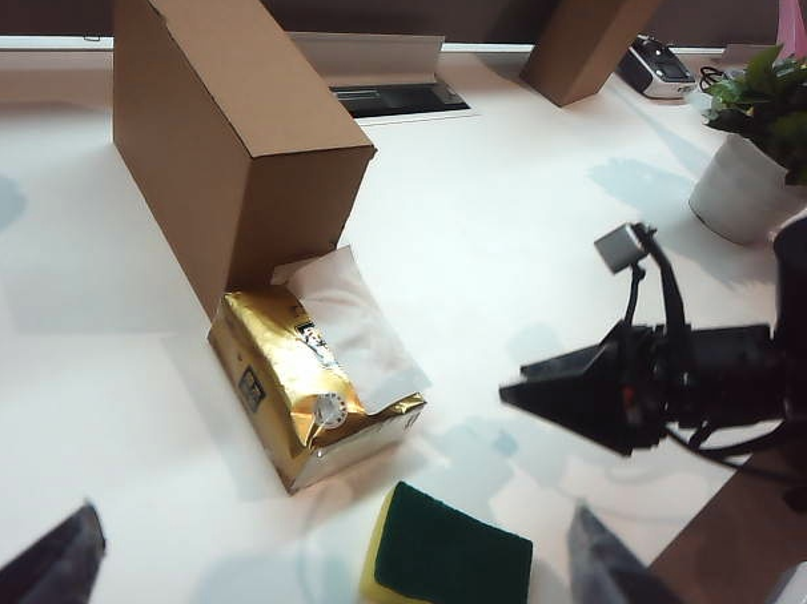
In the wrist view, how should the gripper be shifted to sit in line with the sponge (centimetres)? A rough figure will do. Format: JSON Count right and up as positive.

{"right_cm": 5, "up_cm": -26}

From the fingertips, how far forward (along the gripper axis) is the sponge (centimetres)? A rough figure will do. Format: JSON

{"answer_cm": 19}

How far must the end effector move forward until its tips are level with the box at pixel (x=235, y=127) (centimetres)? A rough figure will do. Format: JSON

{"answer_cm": 30}

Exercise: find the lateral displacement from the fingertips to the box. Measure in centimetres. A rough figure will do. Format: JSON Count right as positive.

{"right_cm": -9}

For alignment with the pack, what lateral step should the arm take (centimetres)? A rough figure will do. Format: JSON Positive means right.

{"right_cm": -5}

